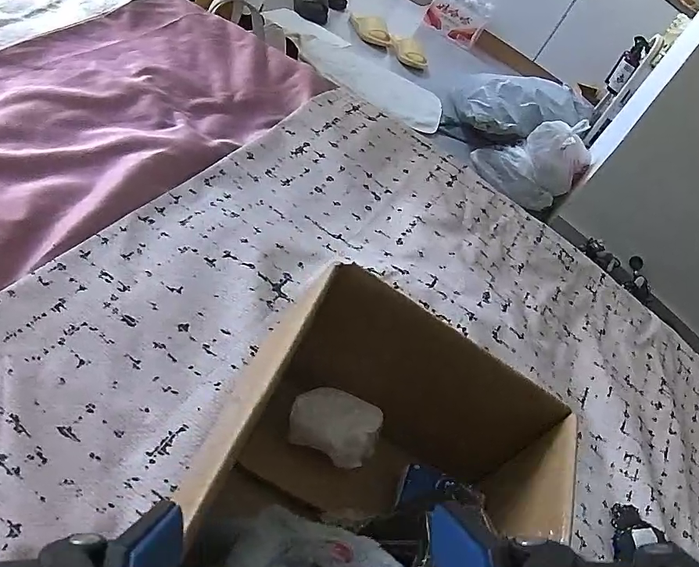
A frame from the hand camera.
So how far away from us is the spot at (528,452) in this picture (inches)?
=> 11.6 in
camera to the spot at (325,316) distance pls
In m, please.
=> 0.291 m
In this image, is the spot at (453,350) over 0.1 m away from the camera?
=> yes
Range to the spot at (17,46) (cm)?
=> 46.0 cm
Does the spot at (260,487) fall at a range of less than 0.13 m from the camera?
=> no
